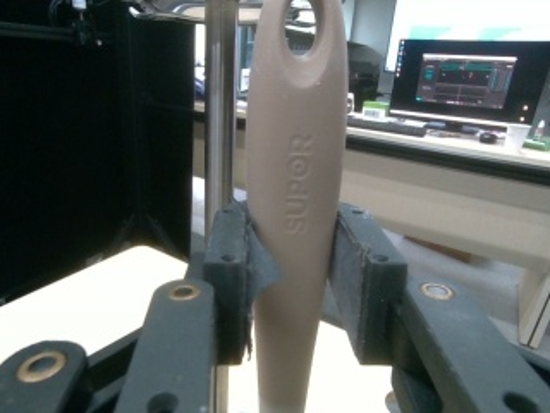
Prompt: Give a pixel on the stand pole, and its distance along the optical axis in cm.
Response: (220, 112), 23 centimeters

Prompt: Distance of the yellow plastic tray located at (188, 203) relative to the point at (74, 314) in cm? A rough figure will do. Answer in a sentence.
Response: I don't see the yellow plastic tray anywhere in the frame.

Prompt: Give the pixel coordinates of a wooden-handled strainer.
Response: I don't see the wooden-handled strainer anywhere in the frame.

